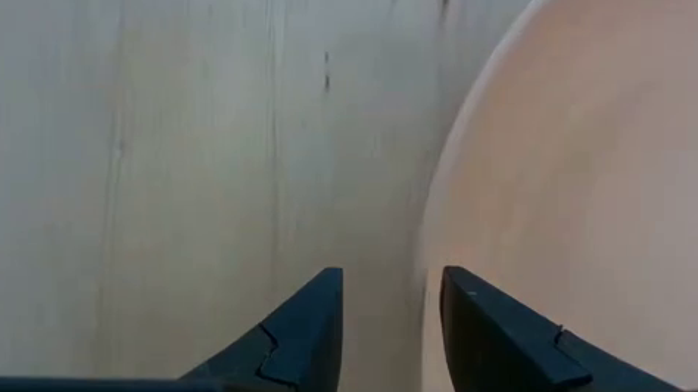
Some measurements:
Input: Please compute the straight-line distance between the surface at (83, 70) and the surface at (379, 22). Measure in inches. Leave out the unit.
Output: 3.3
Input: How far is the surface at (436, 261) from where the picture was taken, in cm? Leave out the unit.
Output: 13.3
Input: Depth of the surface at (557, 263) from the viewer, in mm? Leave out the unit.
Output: 137
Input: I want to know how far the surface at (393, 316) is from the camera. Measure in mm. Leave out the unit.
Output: 133
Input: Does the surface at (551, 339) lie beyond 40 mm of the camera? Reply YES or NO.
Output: YES
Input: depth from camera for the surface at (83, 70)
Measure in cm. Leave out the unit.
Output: 12.9
